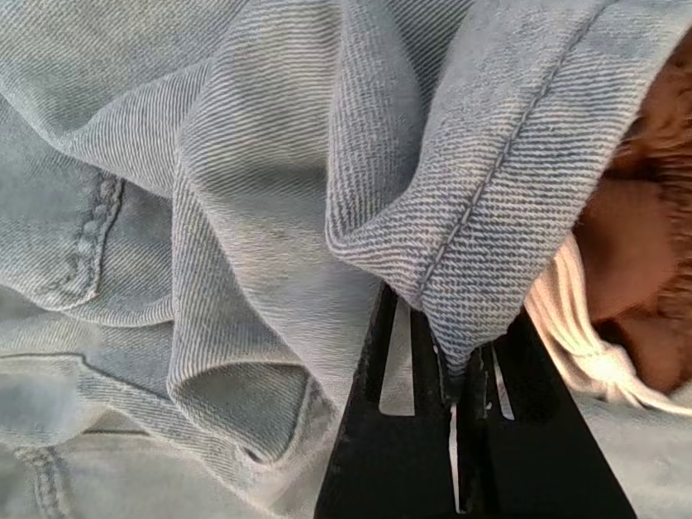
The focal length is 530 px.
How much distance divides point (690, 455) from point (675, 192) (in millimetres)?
88

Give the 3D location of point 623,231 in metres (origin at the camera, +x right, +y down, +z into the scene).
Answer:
(0.076, -0.008, 0.139)

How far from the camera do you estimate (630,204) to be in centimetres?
13.9

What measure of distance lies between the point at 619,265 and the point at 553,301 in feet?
0.068

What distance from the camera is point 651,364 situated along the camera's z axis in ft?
0.486

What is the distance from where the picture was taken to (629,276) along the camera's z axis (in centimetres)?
14.1

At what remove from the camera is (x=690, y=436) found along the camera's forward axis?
0.157m

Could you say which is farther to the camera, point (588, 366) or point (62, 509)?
point (62, 509)

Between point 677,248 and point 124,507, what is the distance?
0.292 metres

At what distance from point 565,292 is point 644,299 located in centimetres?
2.6

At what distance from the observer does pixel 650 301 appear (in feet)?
0.483

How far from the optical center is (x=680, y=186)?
0.136 meters

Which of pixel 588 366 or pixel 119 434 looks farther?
pixel 119 434

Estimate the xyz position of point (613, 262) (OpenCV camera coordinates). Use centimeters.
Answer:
(7.4, 0.1, 14.1)

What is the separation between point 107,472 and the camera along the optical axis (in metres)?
0.289

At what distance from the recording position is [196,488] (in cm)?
28.0

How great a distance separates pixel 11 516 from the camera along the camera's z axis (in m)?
0.306

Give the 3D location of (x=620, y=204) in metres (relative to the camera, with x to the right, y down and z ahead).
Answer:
(0.075, -0.015, 0.139)

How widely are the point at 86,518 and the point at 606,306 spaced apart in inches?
11.37
